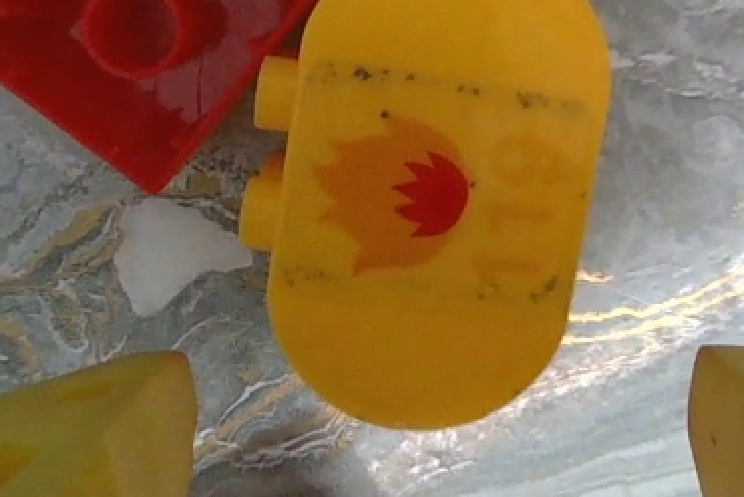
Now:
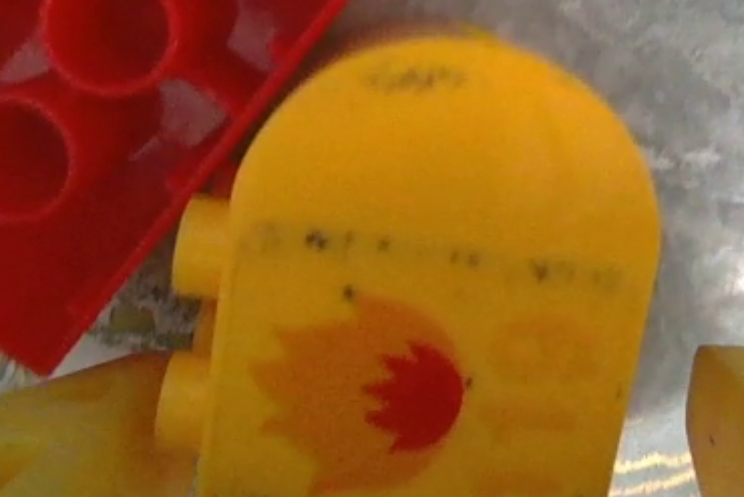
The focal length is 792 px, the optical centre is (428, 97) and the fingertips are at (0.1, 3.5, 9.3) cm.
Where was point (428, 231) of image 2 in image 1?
[443, 68]
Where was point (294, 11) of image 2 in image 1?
out of view
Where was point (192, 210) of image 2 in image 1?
[267, 64]
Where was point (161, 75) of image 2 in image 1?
out of view
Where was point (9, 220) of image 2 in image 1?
[130, 75]
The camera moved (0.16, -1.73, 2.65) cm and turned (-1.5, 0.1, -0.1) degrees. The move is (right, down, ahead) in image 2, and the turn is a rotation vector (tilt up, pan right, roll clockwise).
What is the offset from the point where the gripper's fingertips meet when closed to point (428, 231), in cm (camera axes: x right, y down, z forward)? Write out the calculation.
Match in image 1: (443, 68)
Lens distortion: small
Without the rotation = (443, 68) rotated by (1.5, -0.1, 0.1) degrees = (442, 47)
Shift in y = 47 - 231 = -184 px
Pixels from centre = 47 - 97 = -50 px
Depth = (focal length × move down - pixels from centre × move ahead) / shift = (792 × (-1.73) - (-50) × 2.65) / (-184) = (-1370.16 - (-132.5)) / (-184) = -1237.66 / (-184) = 6.7 cm
Right of the camera = (x - centre x) × depth / focal length = (428 - 428) × 6.7 / 792 = 0.0 cm
Down from the camera = (y - centre y) × depth / focal length = (231 - 97) × 6.7 / 792 = 1.1 cm
Offset = (right, down, depth) - fingertips = (0.0, 1.1, 6.7) - (0.1, 3.5, 9.3) = (-0.1, -2.4, -2.6) cm
Would the fingertips close on that exact spot? no
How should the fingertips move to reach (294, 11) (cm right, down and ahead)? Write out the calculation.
Match in image 1: out of view, so can't triangulate
Estimated depth ≈ 8.4 cm
Right of the camera = (x - centre x) × depth / focal length = (294 - 428) × 8.4 / 792 = -1.4 cm
Down from the camera = (y - centre y) × depth / focal length = (11 - 97) × 8.4 / 792 = -0.9 cm
Offset = (right, down, depth) - fingertips = (-1.4, -0.9, 8.4) - (0.1, 3.5, 9.3) = (-1.5, -4.4, -0.9) cm
Would the fingertips close on that exact spot? no
